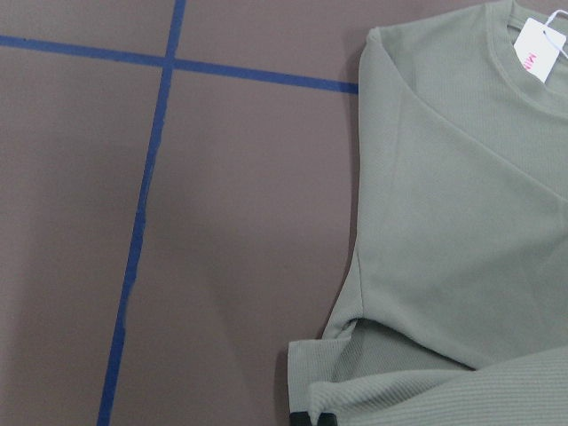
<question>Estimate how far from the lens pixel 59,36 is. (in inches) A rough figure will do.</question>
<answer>15in or so.</answer>
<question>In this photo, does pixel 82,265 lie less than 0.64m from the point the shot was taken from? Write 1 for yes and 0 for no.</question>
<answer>1</answer>
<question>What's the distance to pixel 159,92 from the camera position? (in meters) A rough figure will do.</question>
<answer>The camera is 0.37m from pixel 159,92.</answer>
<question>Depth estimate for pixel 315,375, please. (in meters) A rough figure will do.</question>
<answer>Depth: 0.32m.</answer>
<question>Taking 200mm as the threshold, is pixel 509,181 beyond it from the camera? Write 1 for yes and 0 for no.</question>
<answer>1</answer>
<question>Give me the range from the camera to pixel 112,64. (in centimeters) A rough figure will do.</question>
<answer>About 37cm.</answer>
